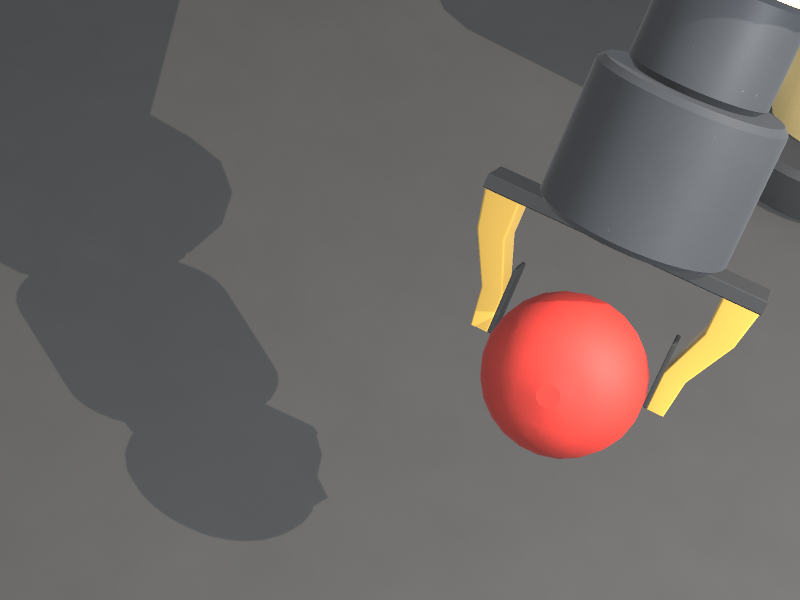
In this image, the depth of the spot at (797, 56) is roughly 35.3 in.
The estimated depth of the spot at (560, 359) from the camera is 22.8 in.
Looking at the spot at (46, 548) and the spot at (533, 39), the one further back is the spot at (533, 39).
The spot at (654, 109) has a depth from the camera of 21.4 in.
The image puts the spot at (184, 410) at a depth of 30.6 in.
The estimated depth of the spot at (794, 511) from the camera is 30.7 in.
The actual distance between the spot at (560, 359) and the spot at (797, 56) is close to 15.6 in.
